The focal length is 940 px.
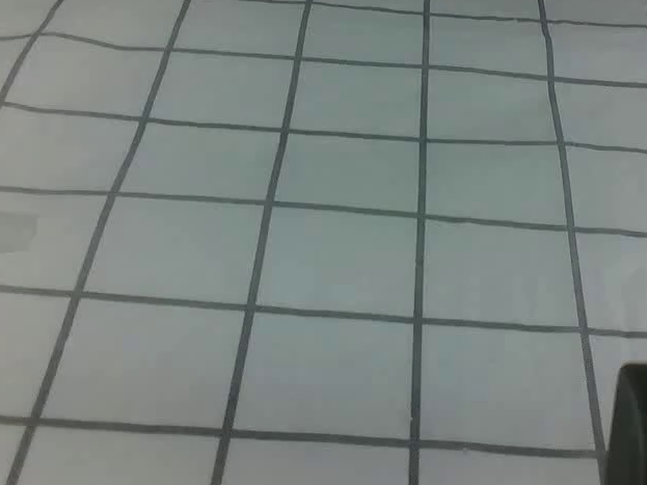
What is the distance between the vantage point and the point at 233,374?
0.838ft

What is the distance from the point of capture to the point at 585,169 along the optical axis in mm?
313

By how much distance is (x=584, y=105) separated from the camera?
1.104ft

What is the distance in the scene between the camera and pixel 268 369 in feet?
0.842

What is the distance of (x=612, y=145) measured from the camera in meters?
0.321

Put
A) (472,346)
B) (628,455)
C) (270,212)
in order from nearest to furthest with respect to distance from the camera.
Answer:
(628,455), (472,346), (270,212)

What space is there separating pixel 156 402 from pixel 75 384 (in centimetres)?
2.2

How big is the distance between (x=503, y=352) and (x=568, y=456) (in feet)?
0.114

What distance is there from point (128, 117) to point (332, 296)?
0.348 ft

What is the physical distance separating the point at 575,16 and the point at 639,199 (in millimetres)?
108

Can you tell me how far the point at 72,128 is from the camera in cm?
32.4

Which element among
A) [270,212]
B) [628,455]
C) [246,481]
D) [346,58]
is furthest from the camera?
[346,58]

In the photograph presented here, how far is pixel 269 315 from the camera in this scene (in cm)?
26.9

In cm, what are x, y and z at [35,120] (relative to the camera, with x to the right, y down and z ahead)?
(-9.7, -4.2, 32.6)

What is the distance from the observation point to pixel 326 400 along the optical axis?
9.85 inches

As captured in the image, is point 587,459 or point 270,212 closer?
point 587,459

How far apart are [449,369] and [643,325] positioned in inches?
2.38

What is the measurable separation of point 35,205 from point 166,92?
6.6 centimetres

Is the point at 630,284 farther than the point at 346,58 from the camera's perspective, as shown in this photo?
No

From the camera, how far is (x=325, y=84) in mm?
343

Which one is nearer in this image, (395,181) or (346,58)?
(395,181)

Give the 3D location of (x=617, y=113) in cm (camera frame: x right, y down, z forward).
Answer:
(10.7, -4.7, 33.4)

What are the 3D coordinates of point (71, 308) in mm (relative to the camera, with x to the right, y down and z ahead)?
(-70, 18, 271)
